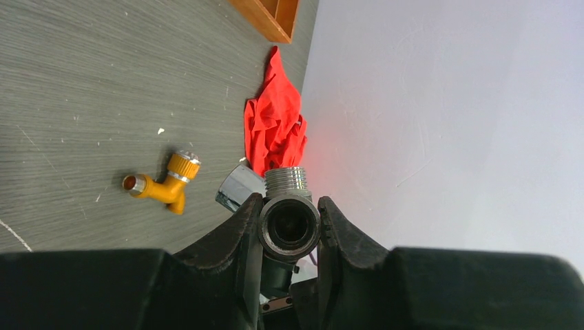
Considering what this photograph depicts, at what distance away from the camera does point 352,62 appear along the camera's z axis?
80.3 centimetres

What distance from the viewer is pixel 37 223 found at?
9.96 inches

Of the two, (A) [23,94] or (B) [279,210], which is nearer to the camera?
(B) [279,210]

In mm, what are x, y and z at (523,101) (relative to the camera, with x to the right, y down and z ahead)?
(543, -154, 688)

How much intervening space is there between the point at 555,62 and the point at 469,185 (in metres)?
0.330

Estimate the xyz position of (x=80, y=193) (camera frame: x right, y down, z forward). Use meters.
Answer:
(-0.204, 0.026, 0.284)

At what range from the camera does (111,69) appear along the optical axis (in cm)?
28.7

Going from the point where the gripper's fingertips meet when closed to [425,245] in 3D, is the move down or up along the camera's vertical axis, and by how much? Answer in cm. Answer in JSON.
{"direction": "down", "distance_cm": 18.7}

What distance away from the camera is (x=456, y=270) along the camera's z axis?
0.033m

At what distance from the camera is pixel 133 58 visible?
0.308 metres

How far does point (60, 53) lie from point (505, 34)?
85.4cm

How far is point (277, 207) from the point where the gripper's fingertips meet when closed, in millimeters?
20

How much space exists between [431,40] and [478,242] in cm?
51.8

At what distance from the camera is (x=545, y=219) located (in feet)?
2.265

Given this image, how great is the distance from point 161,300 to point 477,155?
2.737ft

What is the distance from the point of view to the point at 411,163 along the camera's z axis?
77.2 cm

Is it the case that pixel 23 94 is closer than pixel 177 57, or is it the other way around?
pixel 23 94

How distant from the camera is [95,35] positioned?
26.5 centimetres

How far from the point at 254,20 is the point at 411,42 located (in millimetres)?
459

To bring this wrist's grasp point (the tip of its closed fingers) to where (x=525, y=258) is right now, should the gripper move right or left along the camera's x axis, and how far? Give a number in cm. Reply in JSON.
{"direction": "right", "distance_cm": 2.9}

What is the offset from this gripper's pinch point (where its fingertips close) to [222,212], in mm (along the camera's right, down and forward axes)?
(-126, 68, 406)

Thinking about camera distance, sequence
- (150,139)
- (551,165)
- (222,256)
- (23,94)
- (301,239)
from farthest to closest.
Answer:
(551,165), (150,139), (23,94), (301,239), (222,256)

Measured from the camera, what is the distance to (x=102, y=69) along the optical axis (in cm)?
27.8

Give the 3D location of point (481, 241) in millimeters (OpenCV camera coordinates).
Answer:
(473, 186, 733)

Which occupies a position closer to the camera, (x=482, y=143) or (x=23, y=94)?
(x=23, y=94)

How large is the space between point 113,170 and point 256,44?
345mm

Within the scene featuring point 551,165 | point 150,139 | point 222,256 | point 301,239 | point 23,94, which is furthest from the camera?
point 551,165
